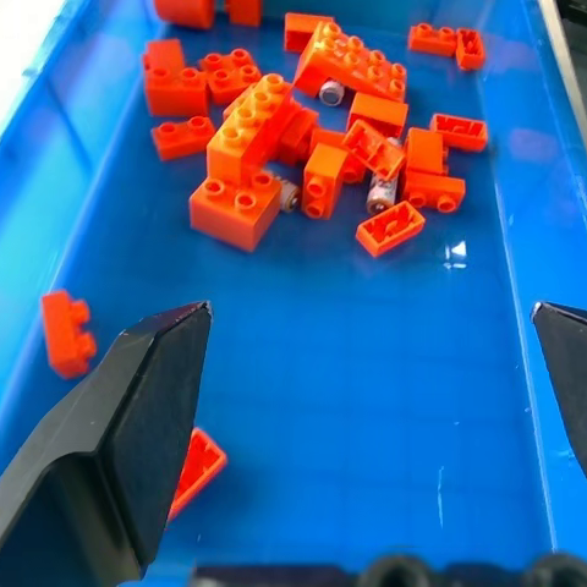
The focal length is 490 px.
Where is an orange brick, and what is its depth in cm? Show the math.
Pixel: (234, 214)
Opposite edges: (200, 187), (272, 219)
Apparent size = sqrt((272 - 200)**2 + (219 - 187)**2) = 79 px
Real size ~ 3.3 cm
Distance = focal length * real size / apparent size = 490 * 3.3 / 79 = 20.5 cm
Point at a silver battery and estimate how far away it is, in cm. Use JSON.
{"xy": [332, 91], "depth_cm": 26.9}
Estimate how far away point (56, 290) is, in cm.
19.5
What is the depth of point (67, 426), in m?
0.062
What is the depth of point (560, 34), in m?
0.350
